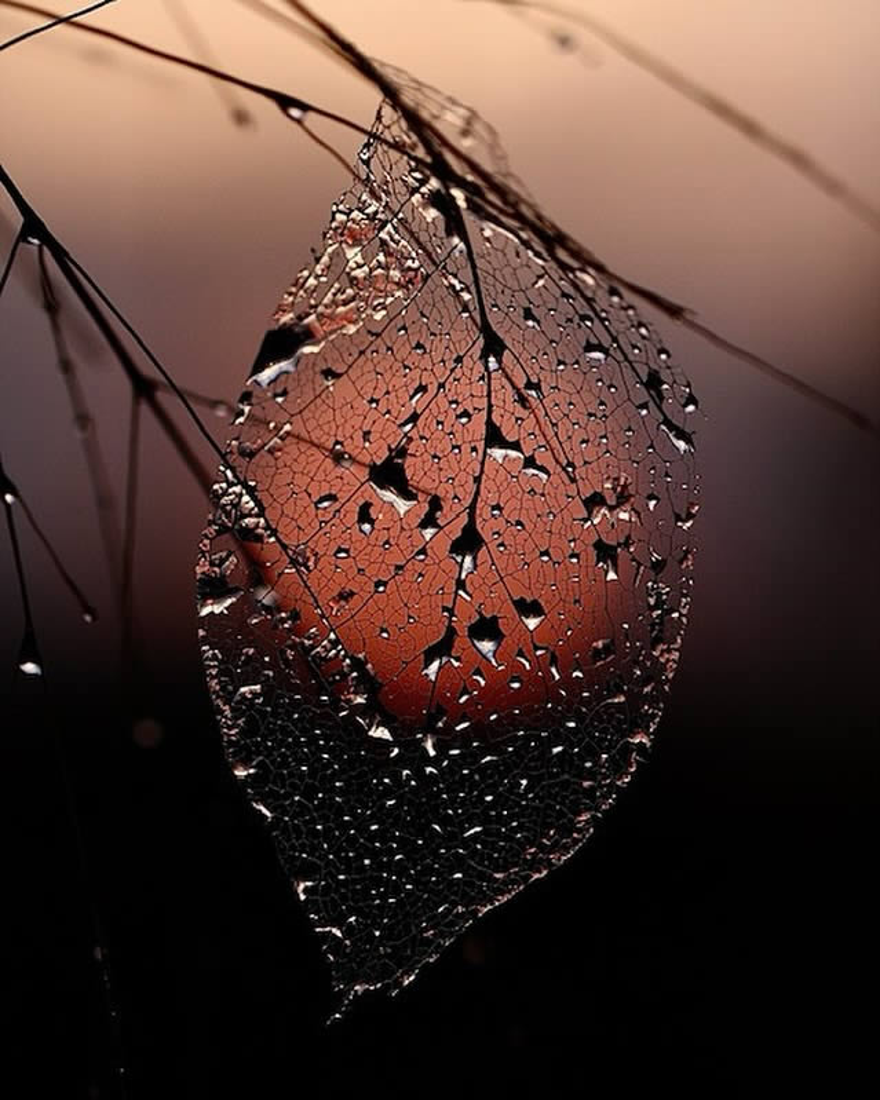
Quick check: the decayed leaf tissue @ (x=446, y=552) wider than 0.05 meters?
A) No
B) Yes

A) No

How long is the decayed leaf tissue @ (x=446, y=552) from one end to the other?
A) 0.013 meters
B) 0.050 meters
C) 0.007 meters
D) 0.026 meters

B) 0.050 meters

